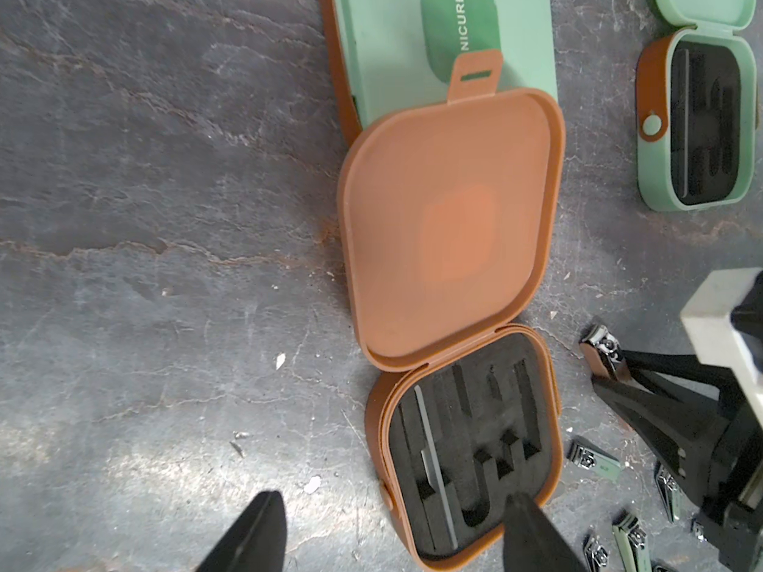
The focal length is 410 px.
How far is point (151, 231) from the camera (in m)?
0.156
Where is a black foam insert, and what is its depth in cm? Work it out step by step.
Pixel: (470, 456)
Edge pixels: (454, 363), (494, 527)
Apparent span = sqrt((494 - 454)^2 + (527 - 363)^2) = 169 px
True span ≈ 9.4 cm
Distance = focal length * true span / apparent span = 410 * 9.4 / 169 = 22.8 cm
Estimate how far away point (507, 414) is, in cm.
22.7
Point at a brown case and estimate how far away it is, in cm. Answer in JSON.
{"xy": [453, 228], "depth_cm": 17.5}
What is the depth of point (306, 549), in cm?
19.5
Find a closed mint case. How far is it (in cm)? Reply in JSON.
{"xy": [439, 14], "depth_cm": 17.3}
